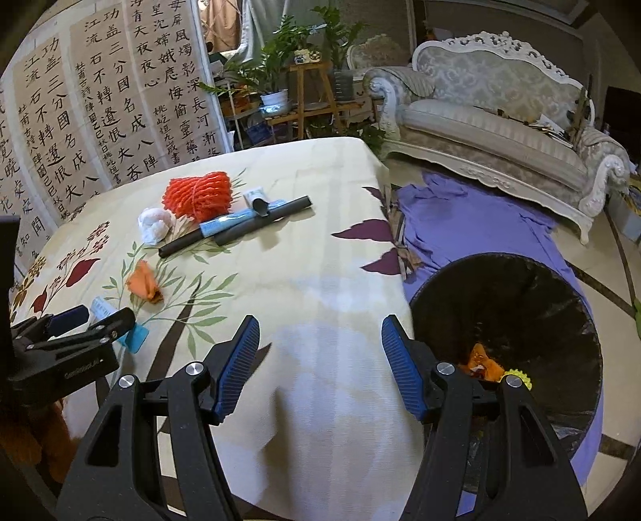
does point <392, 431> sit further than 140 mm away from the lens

No

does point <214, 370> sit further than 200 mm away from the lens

No

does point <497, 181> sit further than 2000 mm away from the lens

No

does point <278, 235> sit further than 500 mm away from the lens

No

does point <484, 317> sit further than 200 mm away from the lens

Yes

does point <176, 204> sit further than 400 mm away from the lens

No

